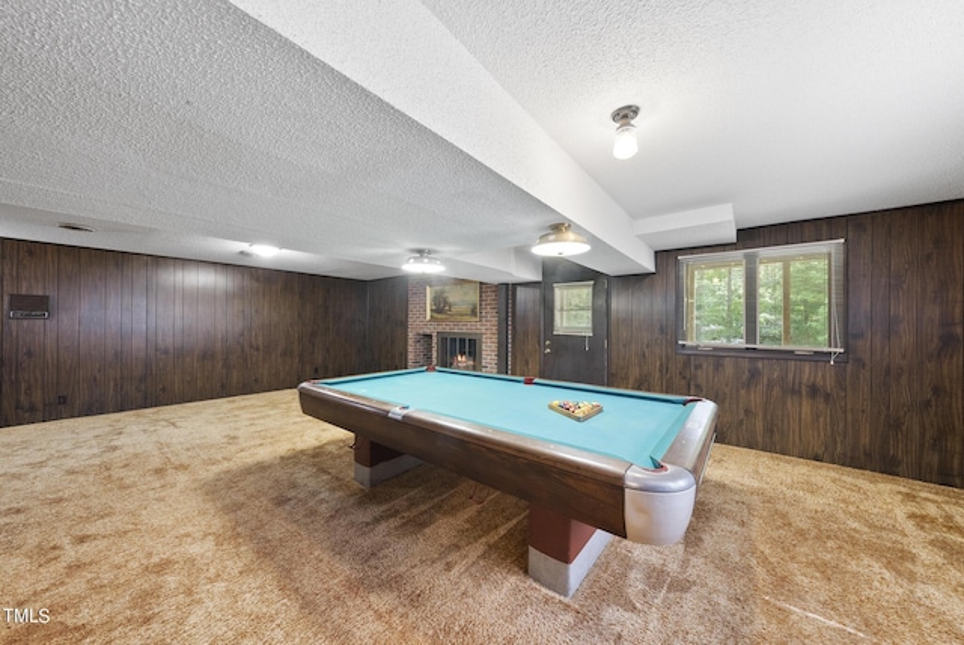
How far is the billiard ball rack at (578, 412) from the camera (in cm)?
209.0
